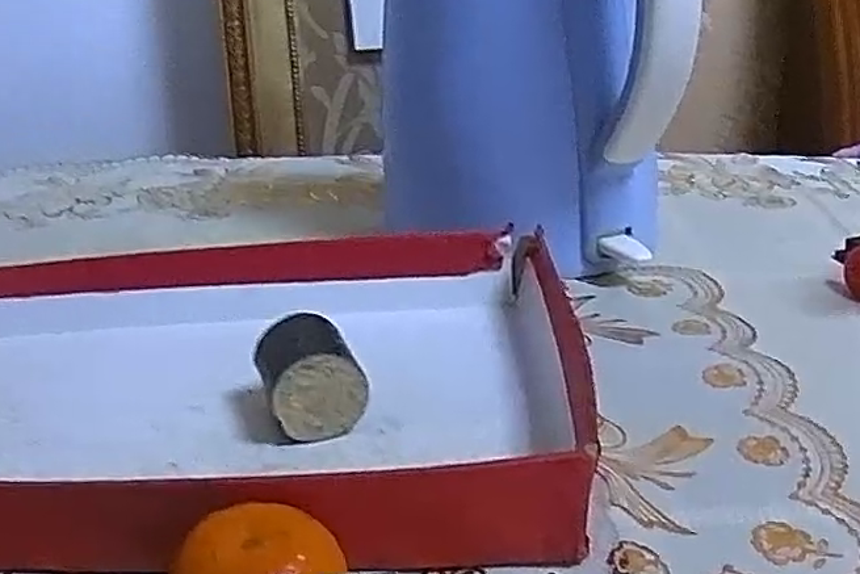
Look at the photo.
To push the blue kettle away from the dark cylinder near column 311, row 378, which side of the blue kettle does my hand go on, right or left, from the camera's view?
Left

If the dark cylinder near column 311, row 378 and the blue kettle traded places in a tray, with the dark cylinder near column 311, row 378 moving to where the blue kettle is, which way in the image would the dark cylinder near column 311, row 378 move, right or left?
Right

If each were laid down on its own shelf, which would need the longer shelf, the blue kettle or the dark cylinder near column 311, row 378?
The blue kettle

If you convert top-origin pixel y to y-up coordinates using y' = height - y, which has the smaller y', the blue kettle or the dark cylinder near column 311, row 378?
The dark cylinder

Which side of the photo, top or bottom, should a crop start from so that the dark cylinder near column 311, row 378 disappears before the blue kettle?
Bottom

